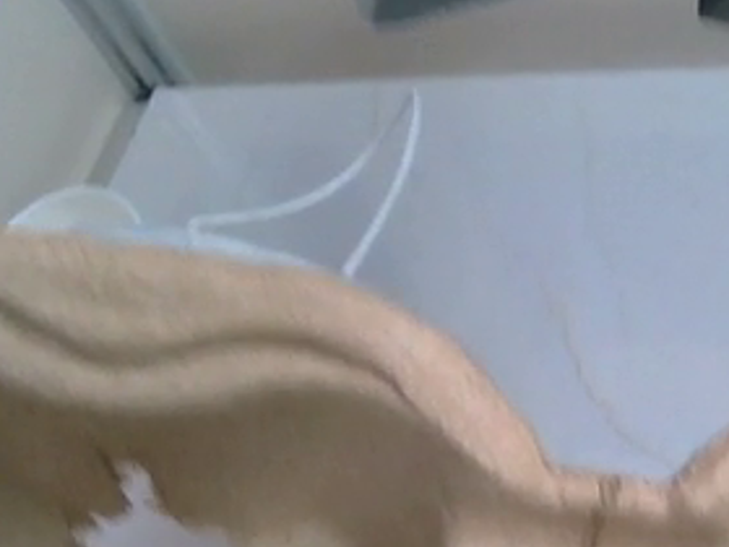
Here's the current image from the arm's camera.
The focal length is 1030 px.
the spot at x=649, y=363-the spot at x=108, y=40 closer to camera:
the spot at x=649, y=363
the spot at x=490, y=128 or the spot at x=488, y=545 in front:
the spot at x=488, y=545
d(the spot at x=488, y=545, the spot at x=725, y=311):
51.5 centimetres
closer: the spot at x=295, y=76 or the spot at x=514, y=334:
the spot at x=514, y=334
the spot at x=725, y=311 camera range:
58.5 centimetres
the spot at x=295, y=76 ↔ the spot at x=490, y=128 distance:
22.8 centimetres
